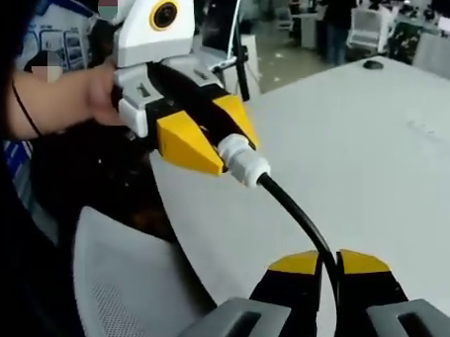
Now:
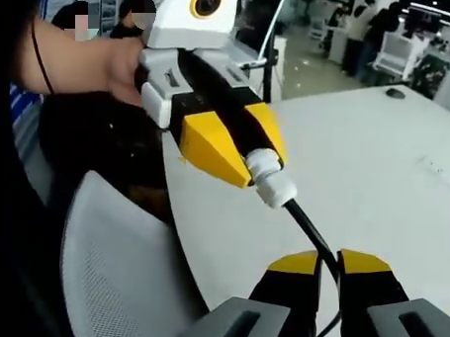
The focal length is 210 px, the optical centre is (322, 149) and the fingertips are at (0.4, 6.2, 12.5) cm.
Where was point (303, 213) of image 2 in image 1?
[283, 192]
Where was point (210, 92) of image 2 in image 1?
[179, 94]
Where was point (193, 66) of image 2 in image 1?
[162, 75]
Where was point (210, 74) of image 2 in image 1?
[177, 79]
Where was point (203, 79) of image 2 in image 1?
[171, 84]
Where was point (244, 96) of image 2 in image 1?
[211, 92]
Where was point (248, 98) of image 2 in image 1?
[215, 93]
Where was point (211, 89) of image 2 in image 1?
[179, 92]
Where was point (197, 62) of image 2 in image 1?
[165, 71]
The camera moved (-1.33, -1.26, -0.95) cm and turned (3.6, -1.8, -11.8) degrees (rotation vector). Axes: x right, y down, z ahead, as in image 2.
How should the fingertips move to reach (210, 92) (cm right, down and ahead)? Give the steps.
Match in image 1: (179, 94)
Lens distortion: too large to triangulate
Depth by eye ~ 13.1 cm
Right of the camera ~ -8.1 cm
Down from the camera ~ -4.1 cm
Offset = (right, down, depth) - fingertips = (-8.1, -4.1, 13.1) - (0.4, 6.2, 12.5) = (-8.5, -10.3, 0.6) cm
Between the fingers? no
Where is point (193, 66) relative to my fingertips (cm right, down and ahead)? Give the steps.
Match in image 1: (162, 75)
Lens distortion: too large to triangulate
Depth by eye ~ 13.2 cm
Right of the camera ~ -10.1 cm
Down from the camera ~ -6.5 cm
Offset = (right, down, depth) - fingertips = (-10.1, -6.5, 13.2) - (0.4, 6.2, 12.5) = (-10.5, -12.7, 0.7) cm
Between the fingers? no
